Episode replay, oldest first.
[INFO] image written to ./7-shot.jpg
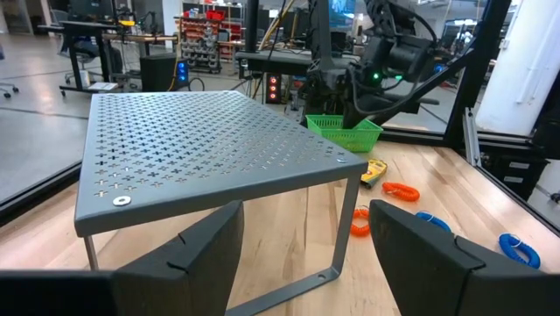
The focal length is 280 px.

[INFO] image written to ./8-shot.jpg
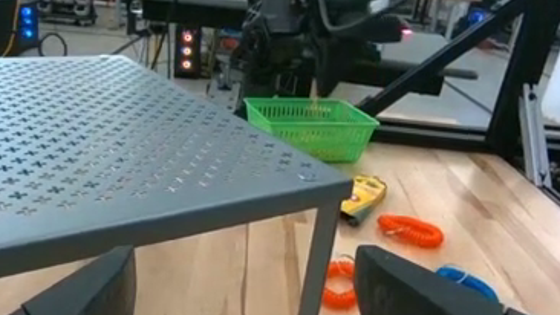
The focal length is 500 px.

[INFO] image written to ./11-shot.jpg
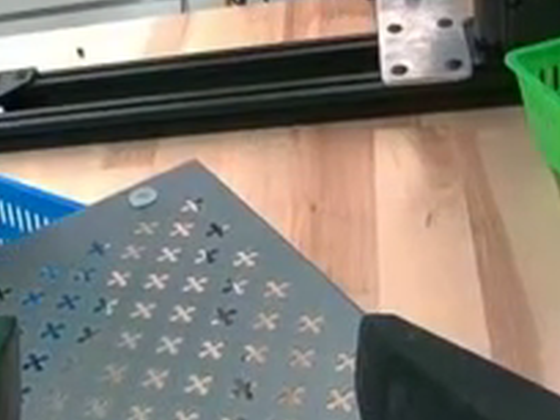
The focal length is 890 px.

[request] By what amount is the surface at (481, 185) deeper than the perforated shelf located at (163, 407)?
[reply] 283 mm
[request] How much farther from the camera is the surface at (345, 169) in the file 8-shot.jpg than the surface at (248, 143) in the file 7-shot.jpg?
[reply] 392 mm
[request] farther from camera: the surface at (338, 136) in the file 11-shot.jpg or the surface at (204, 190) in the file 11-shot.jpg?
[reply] the surface at (338, 136) in the file 11-shot.jpg
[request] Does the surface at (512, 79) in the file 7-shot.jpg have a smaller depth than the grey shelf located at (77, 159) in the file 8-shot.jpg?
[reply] no
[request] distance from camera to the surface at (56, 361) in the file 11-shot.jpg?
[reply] 221 mm
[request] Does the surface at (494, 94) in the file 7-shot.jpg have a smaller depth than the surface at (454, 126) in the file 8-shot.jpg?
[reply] no
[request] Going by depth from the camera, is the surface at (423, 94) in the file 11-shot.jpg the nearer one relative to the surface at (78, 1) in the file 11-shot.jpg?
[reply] yes
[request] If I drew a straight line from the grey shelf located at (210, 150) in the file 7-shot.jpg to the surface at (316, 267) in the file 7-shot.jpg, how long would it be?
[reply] 178 mm
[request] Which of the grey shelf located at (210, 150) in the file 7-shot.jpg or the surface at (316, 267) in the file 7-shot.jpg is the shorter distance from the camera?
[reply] the grey shelf located at (210, 150) in the file 7-shot.jpg
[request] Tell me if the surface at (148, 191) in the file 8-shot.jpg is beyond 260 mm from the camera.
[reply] no
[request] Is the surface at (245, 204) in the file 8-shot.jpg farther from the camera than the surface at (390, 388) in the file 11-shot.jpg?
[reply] yes
